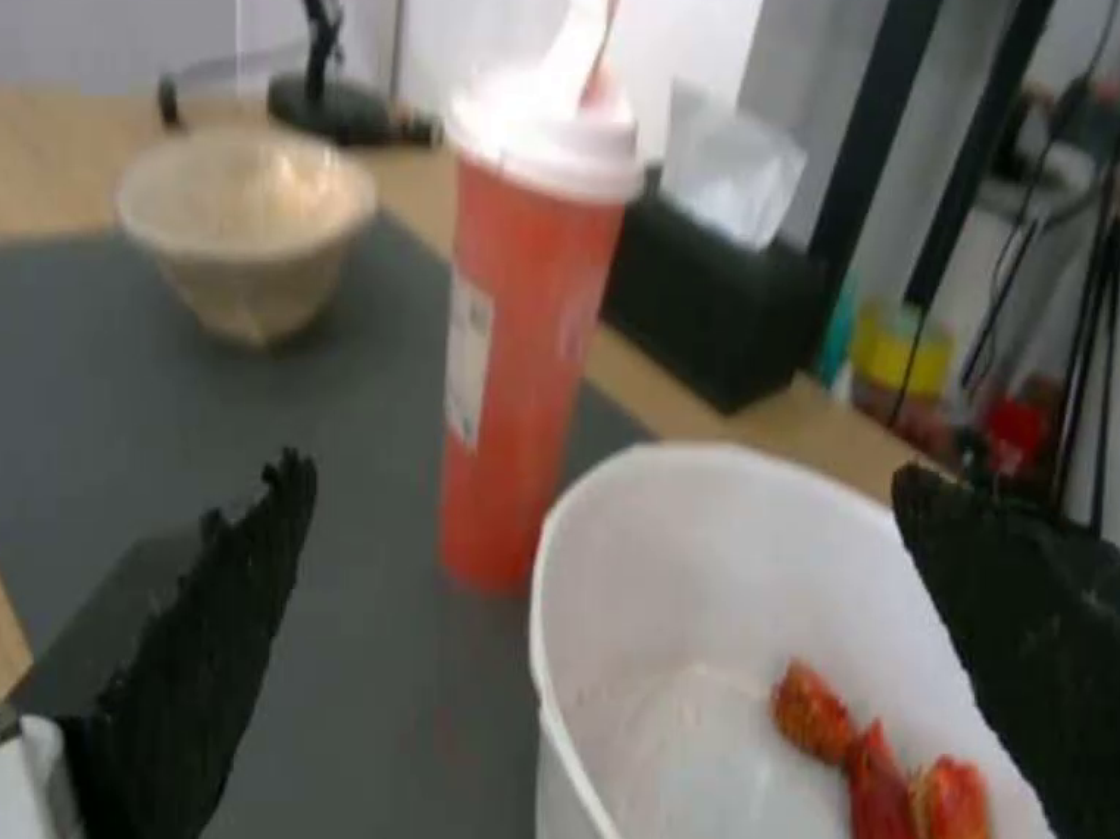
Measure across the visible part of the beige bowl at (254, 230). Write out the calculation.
Real size ~ 14.8 cm
Edge pixels: (131, 164), (337, 274)
Apparent size = sqrt((337 - 131)**2 + (274 - 164)**2) = 234 px
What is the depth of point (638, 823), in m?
0.315
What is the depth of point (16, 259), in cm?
50.5
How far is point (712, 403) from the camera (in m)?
0.609
